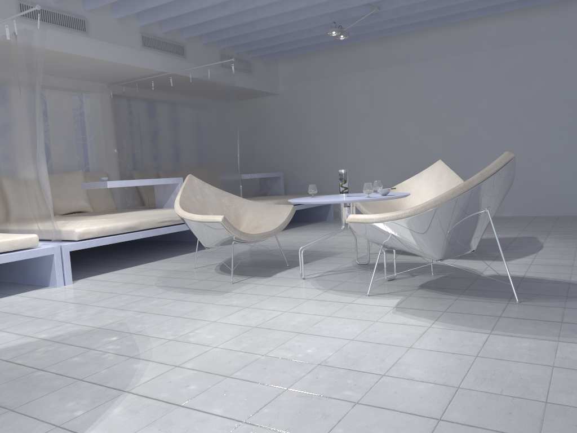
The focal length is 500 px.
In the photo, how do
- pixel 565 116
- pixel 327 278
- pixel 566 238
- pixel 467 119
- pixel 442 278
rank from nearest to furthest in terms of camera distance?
1. pixel 442 278
2. pixel 327 278
3. pixel 566 238
4. pixel 565 116
5. pixel 467 119

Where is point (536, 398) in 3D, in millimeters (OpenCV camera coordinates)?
(738, 542, 1486)

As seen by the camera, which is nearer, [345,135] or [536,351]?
[536,351]

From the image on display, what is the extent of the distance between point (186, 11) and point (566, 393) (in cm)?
493

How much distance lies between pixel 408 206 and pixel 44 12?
375 cm

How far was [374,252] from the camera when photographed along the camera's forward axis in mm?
4289

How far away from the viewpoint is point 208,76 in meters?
5.55

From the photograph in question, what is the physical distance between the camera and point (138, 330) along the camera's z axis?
7.94 ft

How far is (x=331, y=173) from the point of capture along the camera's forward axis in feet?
25.4

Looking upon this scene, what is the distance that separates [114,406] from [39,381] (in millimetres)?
441

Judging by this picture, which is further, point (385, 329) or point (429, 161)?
point (429, 161)

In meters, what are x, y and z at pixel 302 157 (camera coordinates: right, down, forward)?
(0.22, -0.95, 7.96)

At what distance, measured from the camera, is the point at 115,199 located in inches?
256

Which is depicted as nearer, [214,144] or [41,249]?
[41,249]

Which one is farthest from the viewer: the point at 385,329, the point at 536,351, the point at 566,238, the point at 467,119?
the point at 467,119

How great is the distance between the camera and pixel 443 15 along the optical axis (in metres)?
5.87

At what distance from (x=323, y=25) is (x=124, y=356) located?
5303 millimetres

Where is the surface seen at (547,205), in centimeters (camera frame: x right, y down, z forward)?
(323, -14, 622)

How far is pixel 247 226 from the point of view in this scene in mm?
3966

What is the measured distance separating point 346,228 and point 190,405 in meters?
4.79

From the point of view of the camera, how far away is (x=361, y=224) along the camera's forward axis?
8.71ft

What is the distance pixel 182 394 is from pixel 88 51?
14.3ft

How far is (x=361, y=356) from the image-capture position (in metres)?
1.92
